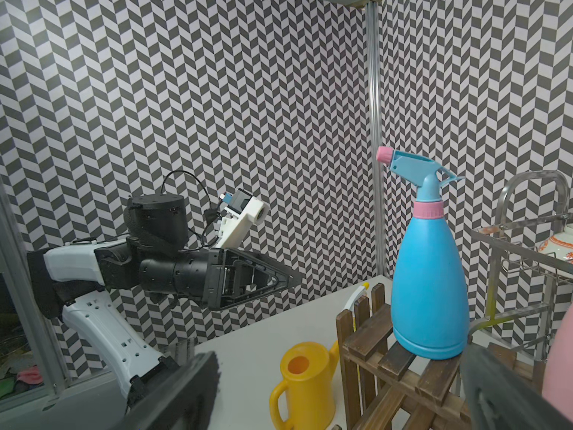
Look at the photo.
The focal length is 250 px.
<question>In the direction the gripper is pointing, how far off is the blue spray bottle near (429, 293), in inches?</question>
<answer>4.8 in</answer>
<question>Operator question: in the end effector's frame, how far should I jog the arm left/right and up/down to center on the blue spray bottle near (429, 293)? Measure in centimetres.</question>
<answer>right: 10.1 cm and down: 8.3 cm</answer>
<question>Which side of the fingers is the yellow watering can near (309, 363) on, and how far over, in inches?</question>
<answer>left: 0.8 in</answer>
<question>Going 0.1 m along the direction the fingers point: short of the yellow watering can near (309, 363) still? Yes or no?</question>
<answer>yes</answer>
